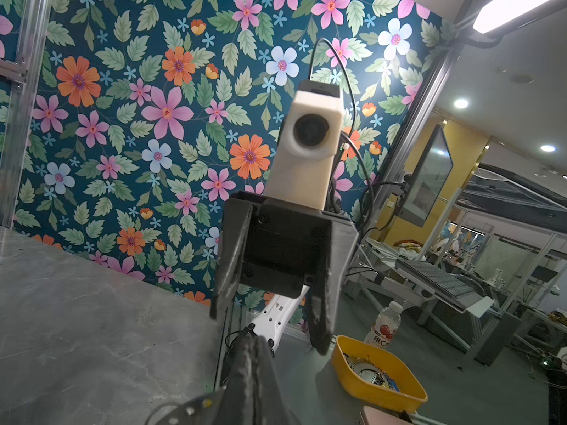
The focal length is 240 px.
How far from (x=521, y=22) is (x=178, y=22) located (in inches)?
29.27

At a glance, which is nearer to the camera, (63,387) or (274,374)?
(274,374)

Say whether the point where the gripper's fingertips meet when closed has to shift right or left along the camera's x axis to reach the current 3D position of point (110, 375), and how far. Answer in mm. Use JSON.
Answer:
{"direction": "left", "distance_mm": 307}

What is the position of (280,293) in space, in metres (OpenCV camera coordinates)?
(-0.004, 0.062, 0.196)

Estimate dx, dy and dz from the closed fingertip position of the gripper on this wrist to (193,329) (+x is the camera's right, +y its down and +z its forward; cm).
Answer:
(-22.3, 23.4, 49.8)

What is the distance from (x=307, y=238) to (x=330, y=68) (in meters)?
0.612

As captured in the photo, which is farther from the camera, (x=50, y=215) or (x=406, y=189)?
(x=50, y=215)

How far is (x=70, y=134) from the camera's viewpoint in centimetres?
61.1

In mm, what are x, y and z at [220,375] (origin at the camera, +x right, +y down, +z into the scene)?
(-141, 341, 513)

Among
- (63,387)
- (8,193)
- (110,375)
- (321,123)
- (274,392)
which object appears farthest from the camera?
(8,193)

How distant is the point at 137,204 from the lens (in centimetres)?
67.9

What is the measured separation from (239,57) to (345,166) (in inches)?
15.96

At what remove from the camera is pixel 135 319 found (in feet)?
1.743

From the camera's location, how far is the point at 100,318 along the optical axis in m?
0.487

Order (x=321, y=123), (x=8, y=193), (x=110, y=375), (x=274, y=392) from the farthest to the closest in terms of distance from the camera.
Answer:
(x=8, y=193) > (x=110, y=375) > (x=321, y=123) > (x=274, y=392)

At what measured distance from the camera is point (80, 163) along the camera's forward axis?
0.631m

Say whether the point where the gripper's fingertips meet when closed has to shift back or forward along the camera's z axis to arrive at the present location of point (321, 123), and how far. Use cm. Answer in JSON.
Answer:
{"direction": "forward", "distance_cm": 6.3}

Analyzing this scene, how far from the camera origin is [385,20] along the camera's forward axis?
2.138 ft

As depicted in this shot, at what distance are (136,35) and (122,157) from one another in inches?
11.96

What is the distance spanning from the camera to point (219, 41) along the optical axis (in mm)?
612

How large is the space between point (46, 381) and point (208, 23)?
788 millimetres

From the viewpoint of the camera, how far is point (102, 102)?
23.88 inches

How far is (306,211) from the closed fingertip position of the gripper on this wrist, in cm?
11.4

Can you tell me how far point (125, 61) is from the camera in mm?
593

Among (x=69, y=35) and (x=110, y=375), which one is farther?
(x=69, y=35)

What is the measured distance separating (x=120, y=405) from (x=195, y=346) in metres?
0.192

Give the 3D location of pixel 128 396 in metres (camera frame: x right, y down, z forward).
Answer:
(-0.274, 0.305, 0.387)
